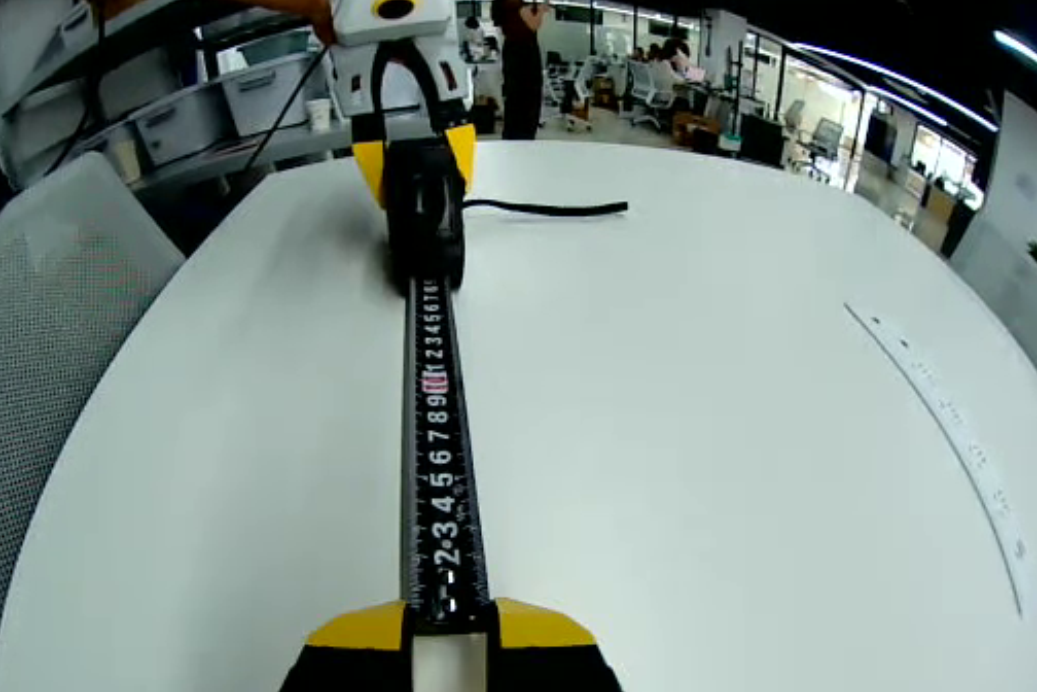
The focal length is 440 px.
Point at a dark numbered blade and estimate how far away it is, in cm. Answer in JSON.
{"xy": [445, 579], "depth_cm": 12.8}
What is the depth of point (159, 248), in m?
0.333
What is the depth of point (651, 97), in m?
3.552
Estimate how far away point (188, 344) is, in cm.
24.6
